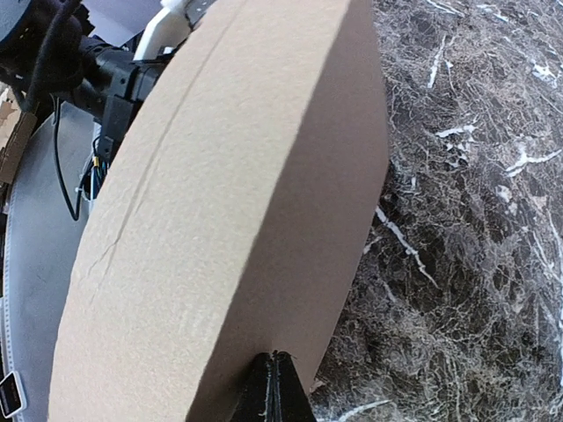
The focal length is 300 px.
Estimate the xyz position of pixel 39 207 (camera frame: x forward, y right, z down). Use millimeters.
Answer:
(457, -448, -8)

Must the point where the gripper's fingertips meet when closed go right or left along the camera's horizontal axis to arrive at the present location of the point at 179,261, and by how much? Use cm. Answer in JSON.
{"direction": "left", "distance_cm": 2.7}

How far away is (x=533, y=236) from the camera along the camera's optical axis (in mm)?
181

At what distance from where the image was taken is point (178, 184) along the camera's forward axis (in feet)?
0.300

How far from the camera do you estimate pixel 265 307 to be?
9.4 cm

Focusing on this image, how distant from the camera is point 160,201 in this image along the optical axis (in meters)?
0.091

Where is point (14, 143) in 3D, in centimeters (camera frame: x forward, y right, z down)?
(53.3, -63.0, -16.6)

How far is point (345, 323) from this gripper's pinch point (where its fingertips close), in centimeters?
14.6

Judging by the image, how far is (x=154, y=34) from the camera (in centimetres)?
15.3

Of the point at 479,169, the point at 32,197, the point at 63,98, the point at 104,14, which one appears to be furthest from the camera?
the point at 32,197

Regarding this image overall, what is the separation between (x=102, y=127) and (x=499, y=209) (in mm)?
294

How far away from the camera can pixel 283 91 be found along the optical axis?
9.1 cm

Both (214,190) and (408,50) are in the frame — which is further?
(408,50)

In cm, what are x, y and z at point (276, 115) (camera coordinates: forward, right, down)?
(8.9, 0.1, -2.9)

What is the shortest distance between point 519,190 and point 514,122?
0.068m

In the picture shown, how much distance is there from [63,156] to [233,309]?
1.829ft

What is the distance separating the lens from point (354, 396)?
0.662 feet

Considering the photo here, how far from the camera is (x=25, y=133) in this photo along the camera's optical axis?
54.9cm

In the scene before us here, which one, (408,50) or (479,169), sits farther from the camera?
(408,50)

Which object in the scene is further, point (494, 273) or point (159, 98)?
point (494, 273)

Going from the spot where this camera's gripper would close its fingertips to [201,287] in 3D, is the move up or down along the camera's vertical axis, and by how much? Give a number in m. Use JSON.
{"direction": "up", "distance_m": 0.031}

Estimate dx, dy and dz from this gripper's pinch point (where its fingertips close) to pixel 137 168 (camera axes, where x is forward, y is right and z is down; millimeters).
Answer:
(5, -48, -67)

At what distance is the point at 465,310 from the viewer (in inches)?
7.47

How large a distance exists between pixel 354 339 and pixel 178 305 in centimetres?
18.0

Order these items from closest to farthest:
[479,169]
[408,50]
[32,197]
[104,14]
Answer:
1. [479,169]
2. [408,50]
3. [104,14]
4. [32,197]

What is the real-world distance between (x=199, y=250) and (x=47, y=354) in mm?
480

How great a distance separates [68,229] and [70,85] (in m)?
0.310
